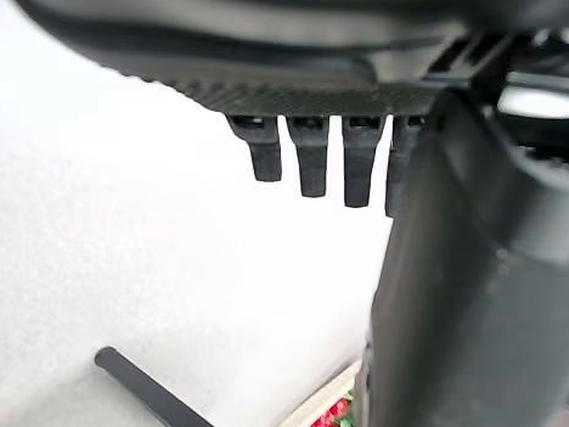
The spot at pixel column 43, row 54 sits 50.9 centimetres from the camera.
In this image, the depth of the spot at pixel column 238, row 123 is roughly 12.0 centimetres.
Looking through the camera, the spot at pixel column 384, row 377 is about 7.1 centimetres away.
